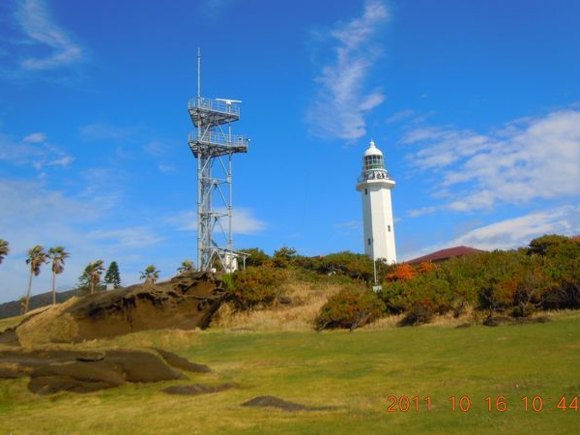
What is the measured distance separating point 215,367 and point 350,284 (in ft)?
60.0

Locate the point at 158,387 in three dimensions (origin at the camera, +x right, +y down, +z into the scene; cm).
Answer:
(-339, 436, 1364)

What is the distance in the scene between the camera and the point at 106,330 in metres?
26.0

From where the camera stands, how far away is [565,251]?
2722 cm

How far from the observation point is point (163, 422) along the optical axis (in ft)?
32.1

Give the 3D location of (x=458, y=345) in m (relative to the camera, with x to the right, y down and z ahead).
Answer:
(5.27, 4.00, 16.55)

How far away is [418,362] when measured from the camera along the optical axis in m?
14.5

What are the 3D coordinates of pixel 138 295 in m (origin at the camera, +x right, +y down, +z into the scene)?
(-7.60, 3.91, 26.70)

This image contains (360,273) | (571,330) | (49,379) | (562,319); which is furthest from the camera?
(360,273)

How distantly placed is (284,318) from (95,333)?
10244 millimetres

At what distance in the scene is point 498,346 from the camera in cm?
1553

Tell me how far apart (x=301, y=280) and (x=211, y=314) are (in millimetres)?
10053

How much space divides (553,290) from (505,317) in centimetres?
361

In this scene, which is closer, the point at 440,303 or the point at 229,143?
the point at 440,303

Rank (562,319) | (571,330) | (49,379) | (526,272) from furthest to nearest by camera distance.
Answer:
(526,272), (562,319), (571,330), (49,379)

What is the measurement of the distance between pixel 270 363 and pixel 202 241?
25497mm

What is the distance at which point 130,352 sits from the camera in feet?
50.9

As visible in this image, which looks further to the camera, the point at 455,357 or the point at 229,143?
the point at 229,143

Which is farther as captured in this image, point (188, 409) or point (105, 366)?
point (105, 366)

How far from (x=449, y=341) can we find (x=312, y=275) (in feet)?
75.4

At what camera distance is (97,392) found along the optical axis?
1331 centimetres

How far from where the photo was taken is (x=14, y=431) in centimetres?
986

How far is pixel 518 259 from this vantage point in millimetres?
28121
